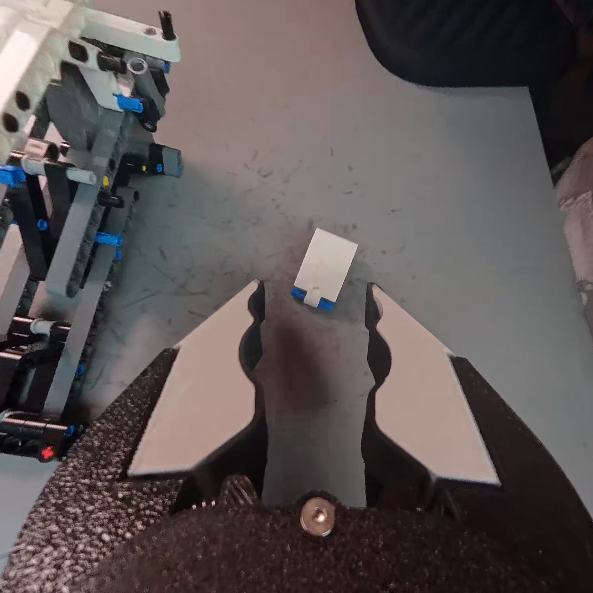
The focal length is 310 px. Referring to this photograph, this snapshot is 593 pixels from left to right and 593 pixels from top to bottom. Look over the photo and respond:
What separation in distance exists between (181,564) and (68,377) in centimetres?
12.6

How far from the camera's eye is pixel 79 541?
0.05m

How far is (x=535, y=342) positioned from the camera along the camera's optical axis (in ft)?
0.57

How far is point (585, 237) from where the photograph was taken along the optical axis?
0.21 m

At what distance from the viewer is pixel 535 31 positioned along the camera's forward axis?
249 millimetres

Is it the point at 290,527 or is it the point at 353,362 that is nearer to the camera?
the point at 290,527

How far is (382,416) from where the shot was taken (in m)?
0.07

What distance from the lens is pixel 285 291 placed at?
17.4cm

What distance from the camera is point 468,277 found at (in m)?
0.19

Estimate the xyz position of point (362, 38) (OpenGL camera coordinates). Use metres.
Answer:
(0.053, 0.202, -0.256)

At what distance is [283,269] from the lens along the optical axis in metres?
0.18

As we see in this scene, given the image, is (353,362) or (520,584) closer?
(520,584)

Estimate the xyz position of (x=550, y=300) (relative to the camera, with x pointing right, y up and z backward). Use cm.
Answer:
(16.2, -0.3, -18.6)

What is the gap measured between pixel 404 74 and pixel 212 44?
0.468 feet

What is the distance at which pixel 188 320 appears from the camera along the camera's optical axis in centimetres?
16.4

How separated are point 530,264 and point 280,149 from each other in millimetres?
180

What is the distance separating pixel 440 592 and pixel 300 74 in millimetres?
282

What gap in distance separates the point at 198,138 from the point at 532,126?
251mm

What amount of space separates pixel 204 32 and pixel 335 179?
0.15 metres

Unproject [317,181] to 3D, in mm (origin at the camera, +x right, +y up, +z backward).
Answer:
(14, 73, -203)
